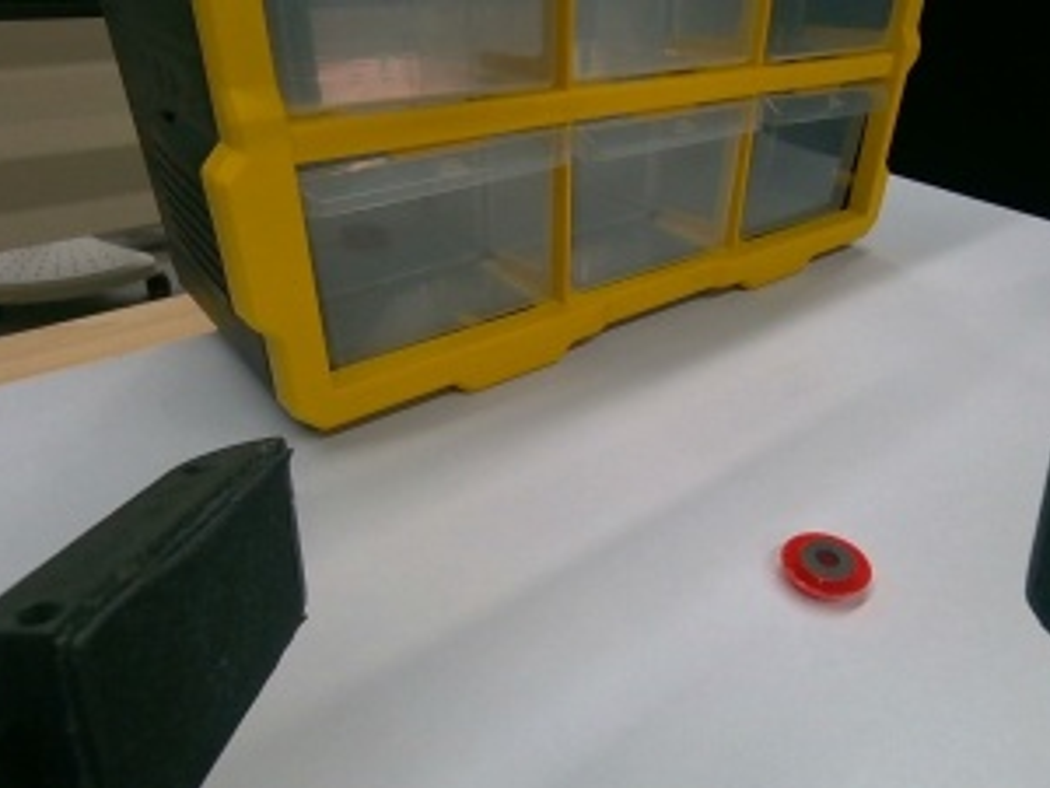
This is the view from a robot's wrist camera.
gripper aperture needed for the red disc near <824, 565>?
~2.9 centimeters
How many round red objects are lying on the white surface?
There is one round red object on the white surface.
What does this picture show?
A yellow-framed organizer with clear drawers stands on a white surface, with a small red disc with a grey ring lying in front of it and dark gripper fingers at the edges.
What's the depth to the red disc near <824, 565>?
~25.1 centimeters
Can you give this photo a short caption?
Red disc near a yellow drawer organizer
